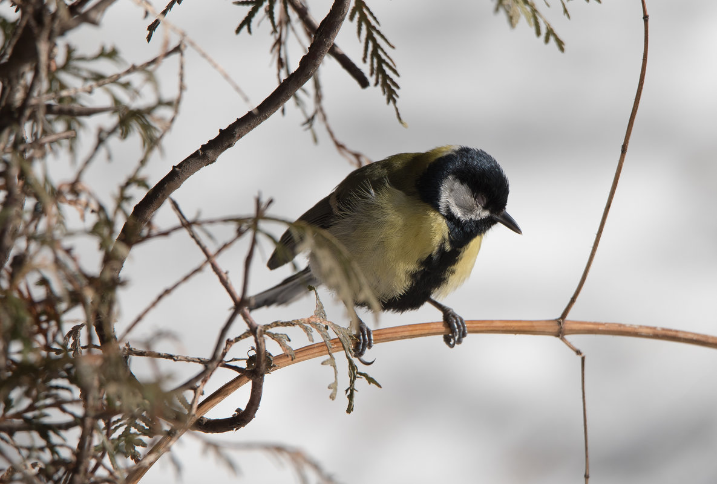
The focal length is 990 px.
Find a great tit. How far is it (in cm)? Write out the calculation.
Location: (402, 232)
Opposite edges: (252, 307), (506, 180)
Apparent size = √((506 − 252)² + (307 − 180)²) = 284 px
Actual size ≈ 11.0 cm
Distance from the camera = focal length × actual size / apparent size = 990 × 11.0 / 284 = 38.3 cm
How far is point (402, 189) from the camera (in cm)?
39.3
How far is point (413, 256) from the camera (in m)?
0.365
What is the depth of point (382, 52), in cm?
27.7
